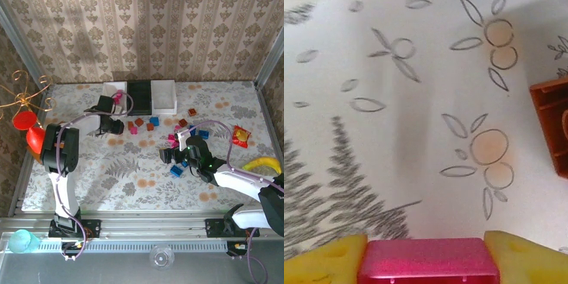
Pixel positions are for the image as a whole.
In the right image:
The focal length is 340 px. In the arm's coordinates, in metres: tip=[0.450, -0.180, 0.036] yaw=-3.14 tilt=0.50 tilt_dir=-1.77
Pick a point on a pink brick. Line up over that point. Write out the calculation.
Pink brick: at (428, 270)
Spot straight below the gripper: (429, 251)
Error right in the picture: about -0.002 m
Error up in the picture: about 0.002 m
Picture right, in the arm's axes = (cos(yaw), sin(yaw)) = (cos(-3.14), sin(-3.14)) = (-1.000, -0.002)
Picture up, in the arm's axes = (-sin(yaw), cos(yaw)) = (0.002, -1.000)
Move = error right * picture right + error up * picture up = -0.002 * (-1.000, -0.002) + 0.002 * (0.002, -1.000) = (0.002, -0.002) m
Target = tip + move = (0.450, -0.180) + (0.002, -0.002) = (0.452, -0.182) m
Length of the move = sqrt(0.002^2 + (-0.002)^2) = 0.003 m
Already lined up (within 0.02 m)? 0.003 < 0.02, so yes
